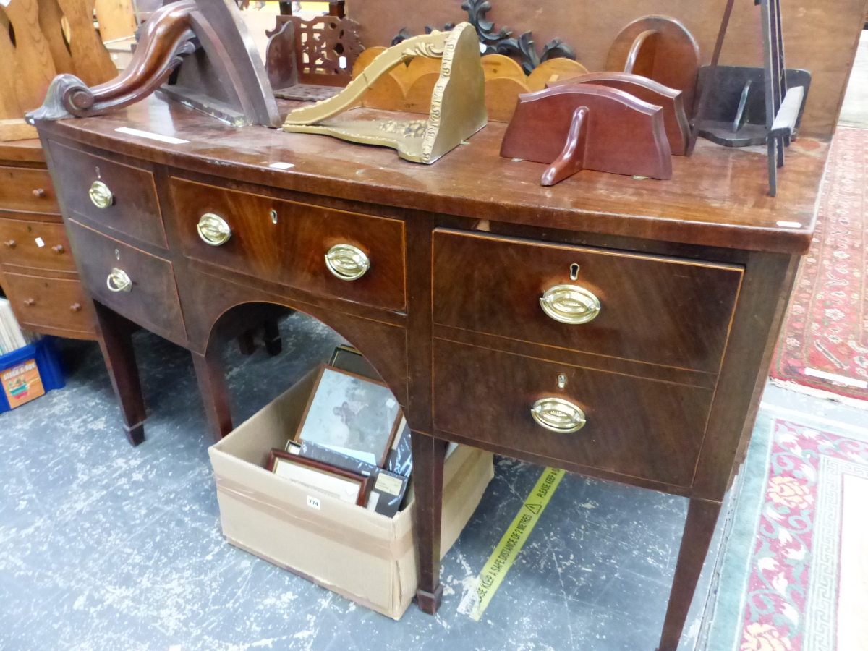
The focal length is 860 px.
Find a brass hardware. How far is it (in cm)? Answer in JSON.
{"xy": [570, 304], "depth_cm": 124.8}
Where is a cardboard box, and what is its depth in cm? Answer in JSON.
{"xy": [325, 519], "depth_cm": 166.8}
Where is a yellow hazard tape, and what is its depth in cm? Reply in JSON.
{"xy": [511, 544], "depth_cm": 188.3}
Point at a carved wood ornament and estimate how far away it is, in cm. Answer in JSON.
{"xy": [589, 134], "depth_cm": 135.5}
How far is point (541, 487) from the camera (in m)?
2.055
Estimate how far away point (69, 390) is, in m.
2.431
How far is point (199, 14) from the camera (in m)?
1.680
